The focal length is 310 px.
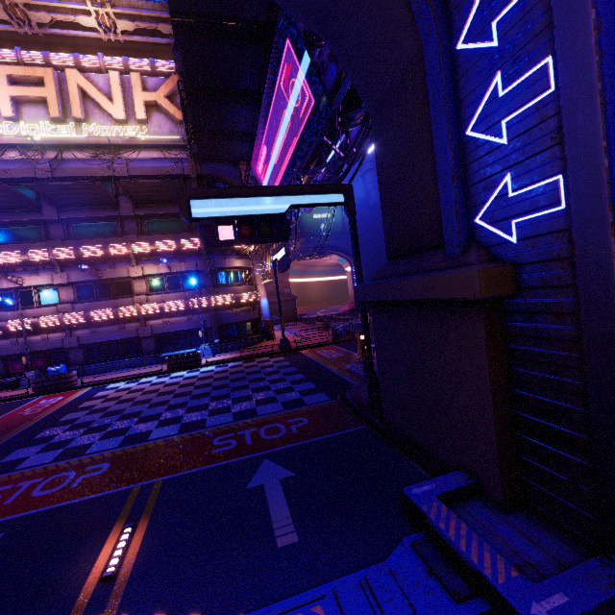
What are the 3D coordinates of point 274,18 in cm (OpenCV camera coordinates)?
(-137, -1191, 1269)

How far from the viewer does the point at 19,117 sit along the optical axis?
21.0 metres

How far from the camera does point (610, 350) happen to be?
3404mm

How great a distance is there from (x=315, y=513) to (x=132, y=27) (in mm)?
30534

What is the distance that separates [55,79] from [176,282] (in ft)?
51.3

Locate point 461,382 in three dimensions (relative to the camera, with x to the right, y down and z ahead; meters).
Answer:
(2.75, 1.35, 5.48)

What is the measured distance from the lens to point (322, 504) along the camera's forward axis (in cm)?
596

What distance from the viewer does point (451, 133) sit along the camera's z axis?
5.21 m

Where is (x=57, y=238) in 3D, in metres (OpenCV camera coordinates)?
(-18.61, -5.11, 22.86)

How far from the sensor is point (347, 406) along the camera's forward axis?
1073 centimetres

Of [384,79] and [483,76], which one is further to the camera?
[384,79]

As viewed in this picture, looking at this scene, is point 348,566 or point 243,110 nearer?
point 348,566

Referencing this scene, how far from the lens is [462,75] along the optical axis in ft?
16.6

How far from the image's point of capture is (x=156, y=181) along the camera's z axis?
2036 cm

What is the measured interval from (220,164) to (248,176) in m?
3.03

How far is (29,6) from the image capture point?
1959cm

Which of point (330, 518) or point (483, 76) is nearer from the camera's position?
point (483, 76)

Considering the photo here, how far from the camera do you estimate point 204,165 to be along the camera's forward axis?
82.6 ft

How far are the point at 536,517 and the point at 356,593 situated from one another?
3.01 meters

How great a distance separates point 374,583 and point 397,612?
45 centimetres

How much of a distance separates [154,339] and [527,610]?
25989 millimetres

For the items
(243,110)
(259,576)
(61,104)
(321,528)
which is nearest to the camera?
(259,576)

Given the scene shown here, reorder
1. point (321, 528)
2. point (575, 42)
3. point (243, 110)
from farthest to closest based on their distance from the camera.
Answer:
1. point (243, 110)
2. point (321, 528)
3. point (575, 42)
